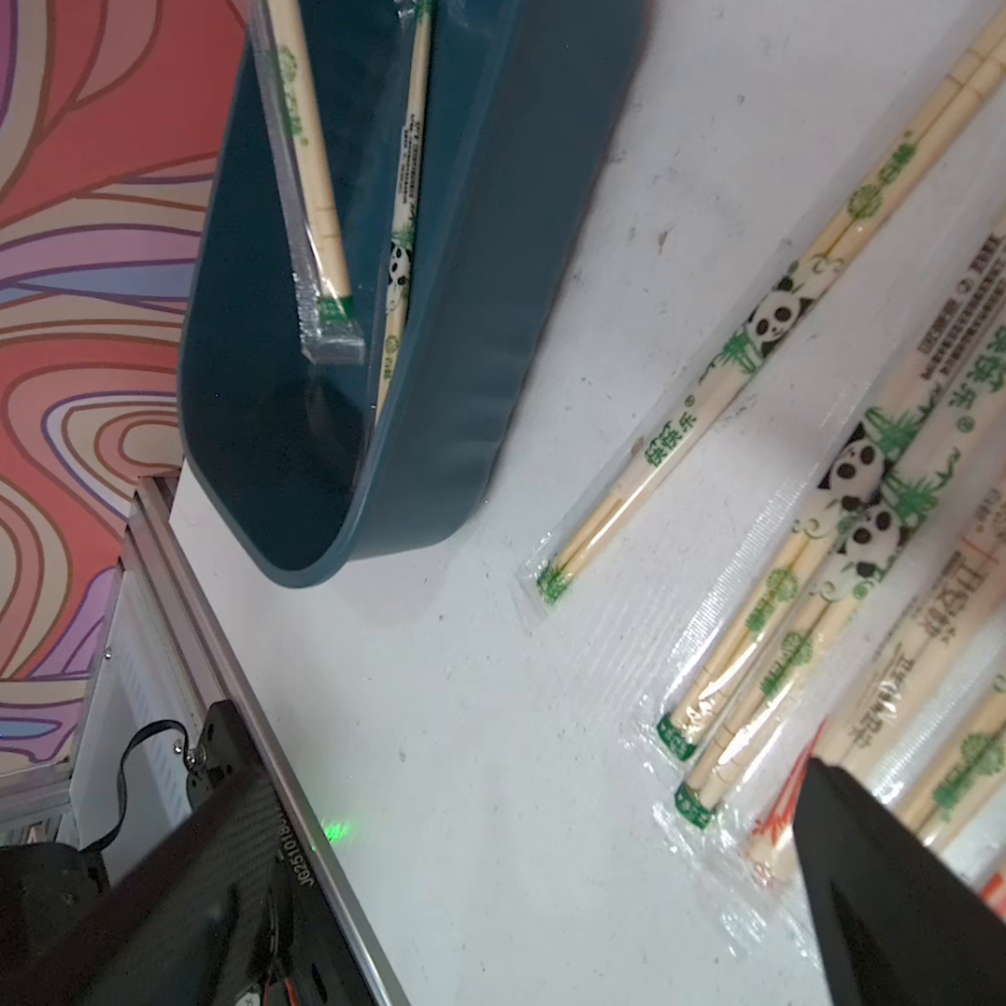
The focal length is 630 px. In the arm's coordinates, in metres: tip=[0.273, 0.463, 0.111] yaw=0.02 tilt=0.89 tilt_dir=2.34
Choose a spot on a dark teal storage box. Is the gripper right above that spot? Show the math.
Dark teal storage box: pixel (514, 175)
Spot straight below the gripper: (778, 696)
Error right in the picture ≈ -0.054 m
Error up in the picture ≈ 0.136 m
Picture right, in the arm's axes = (cos(yaw), sin(yaw)) = (cos(0.02), sin(0.02)) = (1.000, 0.020)
Picture up, in the arm's axes = (-sin(yaw), cos(yaw)) = (-0.020, 1.000)
Move = error right · picture right + error up · picture up = -0.054 · (1.000, 0.020) + 0.136 · (-0.020, 1.000) = (-0.057, 0.135) m
New position = tip + move = (0.273, 0.463) + (-0.057, 0.135) = (0.216, 0.598) m
Distance to move = √((-0.057)² + 0.135²) = 0.147 m
Lined up (within 0.02 m)? 0.147 ≥ 0.02, so no
